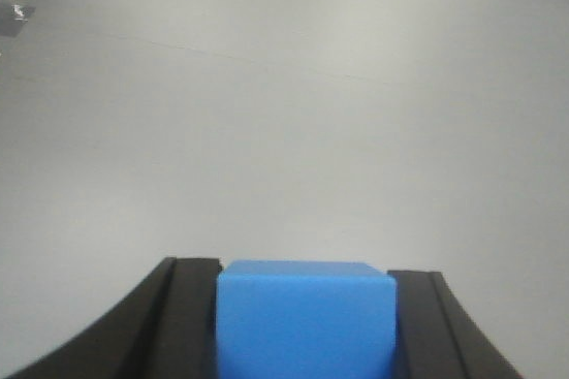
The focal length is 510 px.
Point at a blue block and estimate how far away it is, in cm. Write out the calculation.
Location: (307, 359)
Edges: (218, 361), (390, 364)
Size in the image = √((390 - 218)² + (364 - 361)²) = 172 px
Actual size ≈ 3.1 cm
Depth = focal length × actual size / size in the image = 510 × 3.1 / 172 = 9.2 cm
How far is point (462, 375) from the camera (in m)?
0.080
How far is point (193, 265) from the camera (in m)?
0.106
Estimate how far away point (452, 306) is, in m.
0.100
